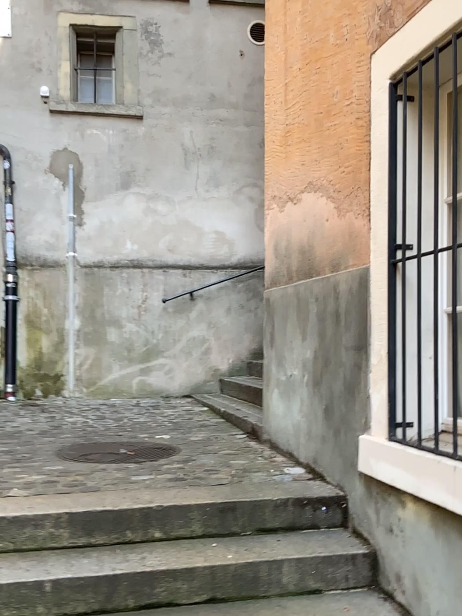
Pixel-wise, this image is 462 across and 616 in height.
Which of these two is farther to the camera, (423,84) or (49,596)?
(423,84)

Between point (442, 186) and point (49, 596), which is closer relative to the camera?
point (49, 596)

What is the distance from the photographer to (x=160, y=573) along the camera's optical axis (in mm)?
2635

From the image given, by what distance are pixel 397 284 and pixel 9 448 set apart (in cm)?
243

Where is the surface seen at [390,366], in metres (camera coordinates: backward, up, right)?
(-2.79, -0.24, 0.64)

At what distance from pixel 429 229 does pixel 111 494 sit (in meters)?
1.76

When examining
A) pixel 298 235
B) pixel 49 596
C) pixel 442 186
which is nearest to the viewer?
pixel 49 596

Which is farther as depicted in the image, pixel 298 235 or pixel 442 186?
pixel 298 235

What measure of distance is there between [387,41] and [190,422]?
9.62 feet

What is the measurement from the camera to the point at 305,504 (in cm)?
311

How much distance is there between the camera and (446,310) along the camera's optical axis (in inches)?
96.5

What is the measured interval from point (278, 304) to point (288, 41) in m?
1.47

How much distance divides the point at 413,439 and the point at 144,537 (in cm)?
118

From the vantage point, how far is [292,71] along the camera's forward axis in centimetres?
394

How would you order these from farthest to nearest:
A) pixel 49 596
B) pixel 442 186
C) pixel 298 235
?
1. pixel 298 235
2. pixel 442 186
3. pixel 49 596

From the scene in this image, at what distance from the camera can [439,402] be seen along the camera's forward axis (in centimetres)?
246

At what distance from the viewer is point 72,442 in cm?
415

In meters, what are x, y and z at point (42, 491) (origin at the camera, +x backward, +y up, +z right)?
(-3.08, -0.81, -0.84)

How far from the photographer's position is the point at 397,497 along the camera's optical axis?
8.58ft

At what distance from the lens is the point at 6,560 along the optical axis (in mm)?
2647

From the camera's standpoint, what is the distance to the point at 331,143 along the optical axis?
3.32 metres

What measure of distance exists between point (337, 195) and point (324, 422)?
3.48 feet

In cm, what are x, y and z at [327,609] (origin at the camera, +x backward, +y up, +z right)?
(-256, -112, 36)
